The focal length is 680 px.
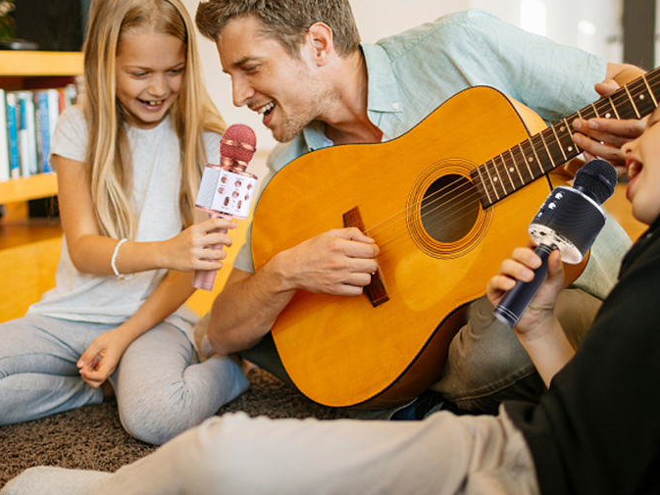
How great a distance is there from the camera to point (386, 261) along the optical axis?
1270 millimetres

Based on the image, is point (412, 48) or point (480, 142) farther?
point (412, 48)

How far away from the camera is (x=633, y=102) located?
1028 millimetres

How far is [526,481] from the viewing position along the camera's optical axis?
730 mm

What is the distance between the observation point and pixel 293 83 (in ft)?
4.89

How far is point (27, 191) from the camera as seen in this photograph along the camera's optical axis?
2.51 meters

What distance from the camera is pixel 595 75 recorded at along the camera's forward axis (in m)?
1.32

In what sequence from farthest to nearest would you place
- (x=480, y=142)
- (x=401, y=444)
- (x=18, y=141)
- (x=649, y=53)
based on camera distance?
(x=649, y=53) → (x=18, y=141) → (x=480, y=142) → (x=401, y=444)

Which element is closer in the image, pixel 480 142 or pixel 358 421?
pixel 358 421

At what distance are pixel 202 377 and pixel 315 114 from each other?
2.11 feet

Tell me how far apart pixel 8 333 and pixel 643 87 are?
1.42 metres

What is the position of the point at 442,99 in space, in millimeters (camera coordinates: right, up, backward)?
(241, 317, -1446)

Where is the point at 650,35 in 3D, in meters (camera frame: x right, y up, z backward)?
(1.82, 1.20, -3.81)

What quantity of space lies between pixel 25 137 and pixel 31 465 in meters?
1.56

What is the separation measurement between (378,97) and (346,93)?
0.10 meters

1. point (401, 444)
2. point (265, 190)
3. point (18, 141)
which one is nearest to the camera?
point (401, 444)

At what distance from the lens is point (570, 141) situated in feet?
3.51

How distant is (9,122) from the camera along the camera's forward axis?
2487 millimetres

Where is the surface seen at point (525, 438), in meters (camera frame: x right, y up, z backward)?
(0.21, -0.21, -0.75)

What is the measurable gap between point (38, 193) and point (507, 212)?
6.59ft

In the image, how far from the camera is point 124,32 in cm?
158

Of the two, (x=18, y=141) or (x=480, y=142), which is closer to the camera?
(x=480, y=142)

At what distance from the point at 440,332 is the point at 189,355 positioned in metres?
0.74
